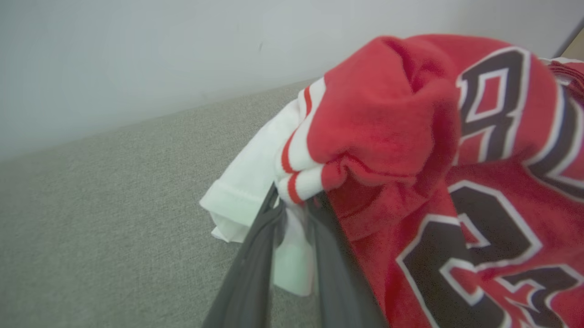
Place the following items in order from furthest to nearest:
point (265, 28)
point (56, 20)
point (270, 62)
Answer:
1. point (270, 62)
2. point (265, 28)
3. point (56, 20)

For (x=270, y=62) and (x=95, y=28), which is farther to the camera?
(x=270, y=62)

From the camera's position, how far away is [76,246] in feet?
0.482

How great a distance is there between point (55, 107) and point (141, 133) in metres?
0.233

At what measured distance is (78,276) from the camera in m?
0.135

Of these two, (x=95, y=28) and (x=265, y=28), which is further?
(x=265, y=28)

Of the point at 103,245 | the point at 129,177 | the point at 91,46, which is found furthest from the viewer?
the point at 91,46

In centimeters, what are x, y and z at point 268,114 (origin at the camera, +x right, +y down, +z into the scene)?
(-2.8, -6.6, 25.0)

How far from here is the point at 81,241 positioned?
149mm

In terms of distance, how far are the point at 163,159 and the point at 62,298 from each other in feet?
0.394

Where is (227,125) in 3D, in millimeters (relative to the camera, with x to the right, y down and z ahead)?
(-70, -51, 238)

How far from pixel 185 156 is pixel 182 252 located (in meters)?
0.094

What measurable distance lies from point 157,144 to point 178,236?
112mm

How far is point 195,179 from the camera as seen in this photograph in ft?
0.607

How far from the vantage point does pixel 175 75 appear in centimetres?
36.4

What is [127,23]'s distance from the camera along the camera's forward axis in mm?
292

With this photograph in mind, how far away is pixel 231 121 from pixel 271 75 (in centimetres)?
23.5

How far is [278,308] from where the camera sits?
0.126 metres

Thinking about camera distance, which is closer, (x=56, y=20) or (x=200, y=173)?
(x=200, y=173)

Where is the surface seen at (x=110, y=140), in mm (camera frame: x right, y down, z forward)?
(-190, -33, 224)

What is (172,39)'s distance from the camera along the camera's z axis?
1.077ft

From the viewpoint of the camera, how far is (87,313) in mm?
122

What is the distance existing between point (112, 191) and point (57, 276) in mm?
68
